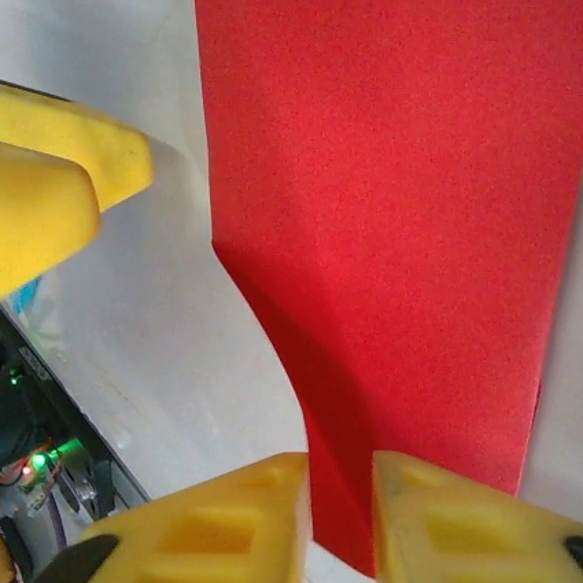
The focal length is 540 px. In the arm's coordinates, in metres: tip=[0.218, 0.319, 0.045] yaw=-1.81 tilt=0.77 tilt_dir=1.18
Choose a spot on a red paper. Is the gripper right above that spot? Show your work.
Red paper: pixel (398, 103)
Spot straight below the gripper: (446, 403)
Offset right in the picture ≈ -0.016 m
Offset up in the picture ≈ 0.061 m
Picture right, in the arm's axes = (cos(yaw), sin(yaw)) = (cos(-1.81), sin(-1.81)) = (-0.237, -0.972)
Picture up, in the arm's axes = (-sin(yaw), cos(yaw)) = (0.972, -0.237)
Move = offset right * picture right + offset up * picture up = -0.016 * (-0.237, -0.972) + 0.061 * (0.972, -0.237) = (0.063, 0.001) m
New position = tip + move = (0.218, 0.319) + (0.063, 0.001) = (0.281, 0.320) m
Distance to move = sqrt(0.063^2 + 0.001^2) = 0.063 m
Lined up (within 0.02 m)? 0.063 >= 0.02, so no
